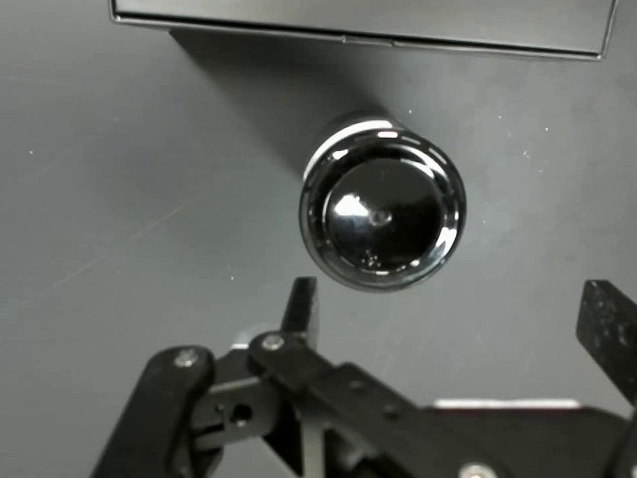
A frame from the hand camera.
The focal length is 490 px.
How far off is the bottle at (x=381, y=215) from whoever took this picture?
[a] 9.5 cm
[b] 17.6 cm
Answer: [b] 17.6 cm
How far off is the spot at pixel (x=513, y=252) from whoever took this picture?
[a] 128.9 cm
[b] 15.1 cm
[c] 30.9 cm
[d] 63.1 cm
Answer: [c] 30.9 cm
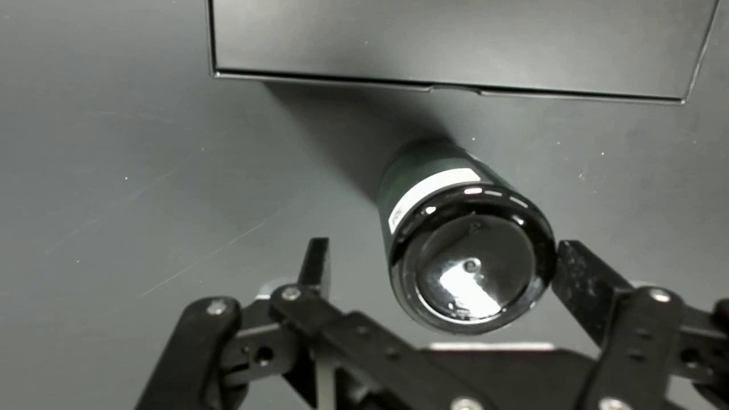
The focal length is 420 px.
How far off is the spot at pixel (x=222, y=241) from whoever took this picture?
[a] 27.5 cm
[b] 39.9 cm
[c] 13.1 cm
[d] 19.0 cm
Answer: [a] 27.5 cm
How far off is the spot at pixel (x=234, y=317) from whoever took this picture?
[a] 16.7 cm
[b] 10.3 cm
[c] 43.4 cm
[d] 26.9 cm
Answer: [b] 10.3 cm
